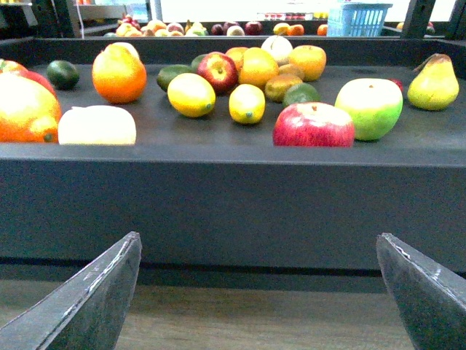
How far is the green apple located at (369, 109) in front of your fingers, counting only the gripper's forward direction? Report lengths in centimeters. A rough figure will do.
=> Estimated 27 cm.
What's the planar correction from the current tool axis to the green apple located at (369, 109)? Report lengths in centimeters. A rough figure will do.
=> Move 16 cm to the right and 3 cm down.
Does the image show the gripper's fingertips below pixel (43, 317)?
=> No.
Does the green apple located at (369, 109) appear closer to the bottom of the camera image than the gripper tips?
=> No.
